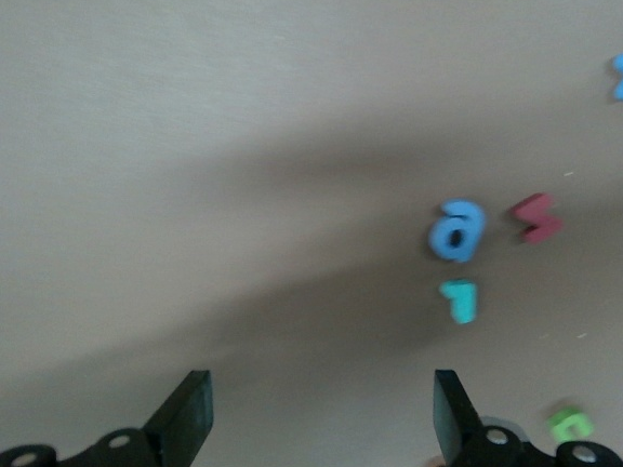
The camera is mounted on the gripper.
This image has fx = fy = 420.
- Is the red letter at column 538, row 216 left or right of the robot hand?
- right
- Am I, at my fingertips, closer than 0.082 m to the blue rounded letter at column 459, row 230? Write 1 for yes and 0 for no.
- 0
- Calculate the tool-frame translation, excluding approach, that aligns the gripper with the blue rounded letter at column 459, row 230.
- right by 72 mm; up by 52 mm
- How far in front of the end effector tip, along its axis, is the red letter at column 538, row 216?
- around 78 mm
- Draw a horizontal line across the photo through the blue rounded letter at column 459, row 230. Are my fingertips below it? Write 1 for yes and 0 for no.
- 1
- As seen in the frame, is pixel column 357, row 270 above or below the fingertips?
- above
